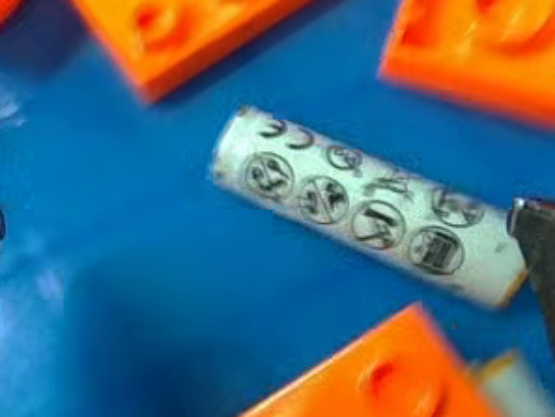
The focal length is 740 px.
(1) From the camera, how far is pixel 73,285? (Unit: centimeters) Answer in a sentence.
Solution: The depth of pixel 73,285 is 11.6 cm.
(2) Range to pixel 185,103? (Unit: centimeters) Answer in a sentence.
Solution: Pixel 185,103 sits 12.7 cm from the camera.
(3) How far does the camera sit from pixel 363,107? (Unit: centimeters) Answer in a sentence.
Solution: The z-distance from the camera to pixel 363,107 is 12.8 cm.
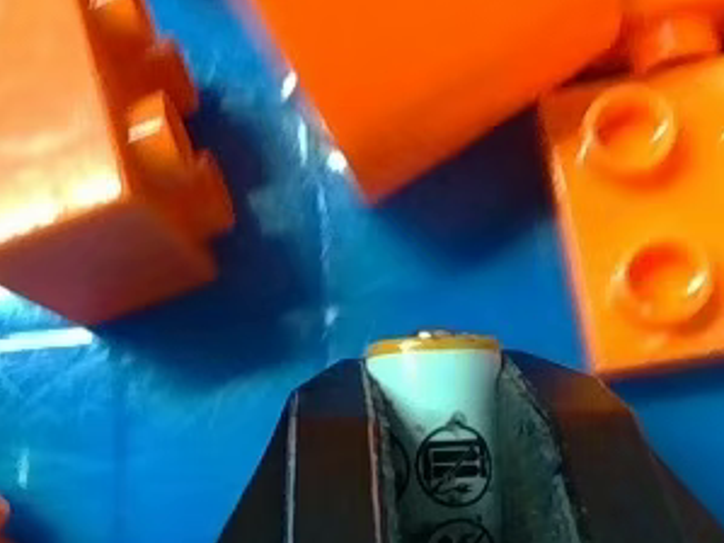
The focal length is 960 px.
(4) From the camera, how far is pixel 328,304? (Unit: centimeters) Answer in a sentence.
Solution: The depth of pixel 328,304 is 11.5 cm.
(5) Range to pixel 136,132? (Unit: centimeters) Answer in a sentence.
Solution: Pixel 136,132 sits 9.5 cm from the camera.
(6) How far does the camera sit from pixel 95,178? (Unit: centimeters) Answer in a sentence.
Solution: The z-distance from the camera to pixel 95,178 is 9.1 cm.
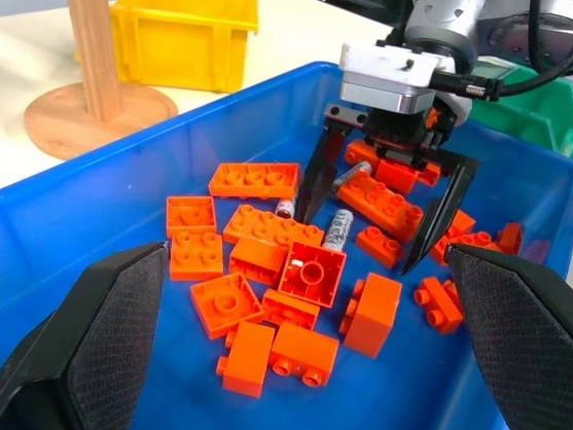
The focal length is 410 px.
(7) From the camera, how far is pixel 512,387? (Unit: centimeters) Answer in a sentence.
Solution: The depth of pixel 512,387 is 7.5 cm.
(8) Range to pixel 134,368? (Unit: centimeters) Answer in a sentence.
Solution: Pixel 134,368 sits 7.5 cm from the camera.
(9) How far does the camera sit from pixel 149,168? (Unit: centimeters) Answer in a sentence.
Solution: The z-distance from the camera to pixel 149,168 is 24.5 cm.
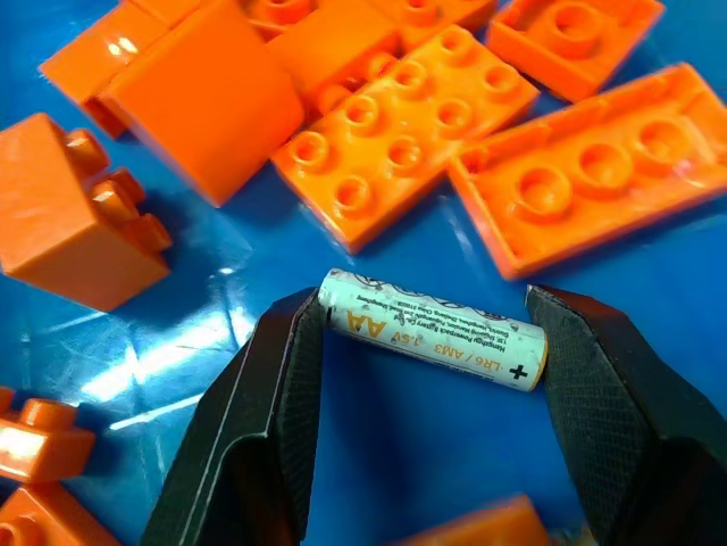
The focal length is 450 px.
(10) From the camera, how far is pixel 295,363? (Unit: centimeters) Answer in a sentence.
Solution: The depth of pixel 295,363 is 7.1 cm.
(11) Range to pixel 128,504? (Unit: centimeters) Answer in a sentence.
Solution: Pixel 128,504 sits 9.6 cm from the camera.
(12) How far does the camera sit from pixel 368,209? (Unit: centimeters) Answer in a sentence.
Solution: The z-distance from the camera to pixel 368,209 is 10.5 cm.
